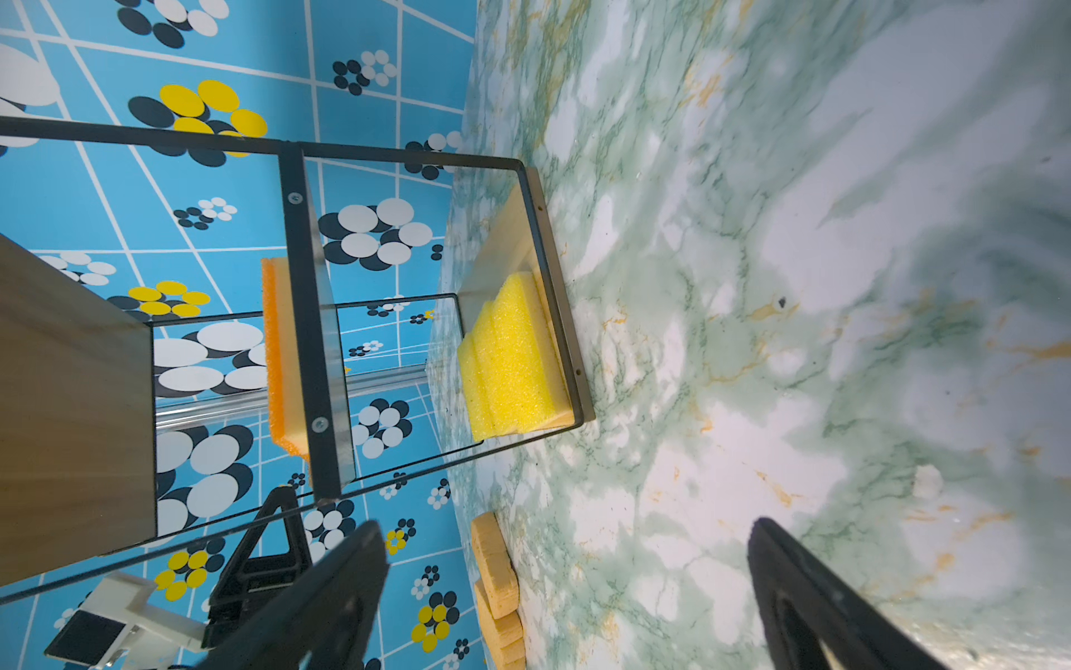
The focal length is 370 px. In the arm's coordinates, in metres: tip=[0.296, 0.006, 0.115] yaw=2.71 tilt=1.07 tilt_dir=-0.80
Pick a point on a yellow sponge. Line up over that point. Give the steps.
Yellow sponge: at (481, 422)
Where the gripper would land: (796, 439)
Gap right in the image ≈ -0.319 m
Gap up in the image ≈ -0.098 m, ignoring height (the point only appears above the landing spot because of the viewpoint)
Image right, in the arm's axes = (cos(yaw), sin(yaw)) = (cos(2.71), sin(2.71)) = (-0.908, 0.418)
Image up, in the arm's axes = (-sin(yaw), cos(yaw)) = (-0.418, -0.908)
Move = gap right × image right + gap up × image up = -0.319 × (-0.908, 0.418) + (-0.098) × (-0.418, -0.908) = (0.331, -0.044) m
New position = tip + move = (0.296, 0.006) + (0.331, -0.044) = (0.627, -0.038) m
Length of the move = √(0.331² + (-0.044)²) = 0.334 m
Lined up before moving (within 0.02 m)? 0.334 ≥ 0.02, so no
